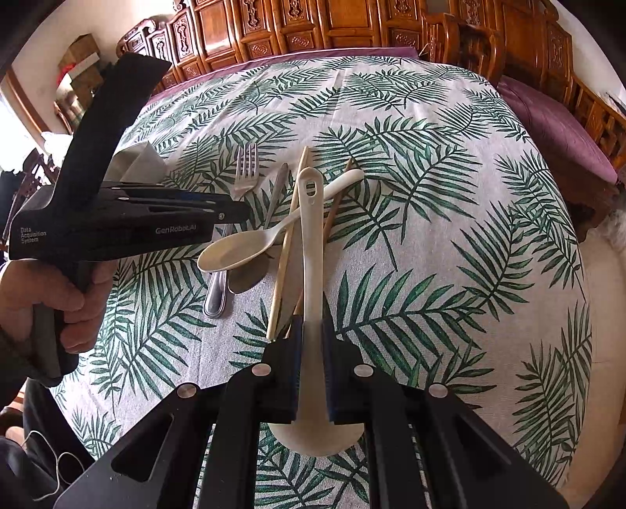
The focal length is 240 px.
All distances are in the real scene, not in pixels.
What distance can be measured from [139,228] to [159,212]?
13 mm

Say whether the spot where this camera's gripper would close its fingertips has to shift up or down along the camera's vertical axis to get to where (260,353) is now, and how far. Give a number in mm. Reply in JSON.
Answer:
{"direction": "down", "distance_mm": 24}

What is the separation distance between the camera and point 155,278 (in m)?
0.20

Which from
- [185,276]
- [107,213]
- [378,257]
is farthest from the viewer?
[185,276]

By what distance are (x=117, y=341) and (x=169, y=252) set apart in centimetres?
11.2

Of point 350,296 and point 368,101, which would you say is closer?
point 350,296

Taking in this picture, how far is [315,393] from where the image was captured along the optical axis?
10.2 centimetres

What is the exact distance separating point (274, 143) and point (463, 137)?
8.86 inches

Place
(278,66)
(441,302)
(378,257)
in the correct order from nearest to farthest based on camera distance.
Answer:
(441,302)
(378,257)
(278,66)

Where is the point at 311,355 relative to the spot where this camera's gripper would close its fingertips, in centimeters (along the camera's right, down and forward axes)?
(-0.1, 0.8, -1.7)

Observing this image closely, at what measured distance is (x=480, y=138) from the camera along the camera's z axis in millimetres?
211

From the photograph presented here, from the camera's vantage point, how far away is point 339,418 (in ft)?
0.22

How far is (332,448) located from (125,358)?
0.658ft

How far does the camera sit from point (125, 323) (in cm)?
18.3

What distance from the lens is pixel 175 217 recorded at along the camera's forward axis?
0.334 feet

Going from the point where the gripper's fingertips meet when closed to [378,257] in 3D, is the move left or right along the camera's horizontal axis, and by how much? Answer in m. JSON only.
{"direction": "right", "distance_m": 0.047}

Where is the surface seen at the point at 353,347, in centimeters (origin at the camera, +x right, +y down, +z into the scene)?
(1.8, 3.5, 9.7)

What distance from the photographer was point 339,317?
0.15 m

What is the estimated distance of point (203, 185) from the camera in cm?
24.4

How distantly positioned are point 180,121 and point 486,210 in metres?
0.52

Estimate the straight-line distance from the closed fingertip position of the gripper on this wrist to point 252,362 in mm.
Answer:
55

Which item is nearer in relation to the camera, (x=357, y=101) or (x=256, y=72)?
(x=357, y=101)

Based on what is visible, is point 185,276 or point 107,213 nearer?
point 107,213

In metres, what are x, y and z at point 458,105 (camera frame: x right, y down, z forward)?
(0.217, -0.235, 0.248)

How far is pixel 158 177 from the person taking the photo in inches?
10.56

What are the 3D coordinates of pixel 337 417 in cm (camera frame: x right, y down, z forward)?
(0.8, 5.0, 6.6)
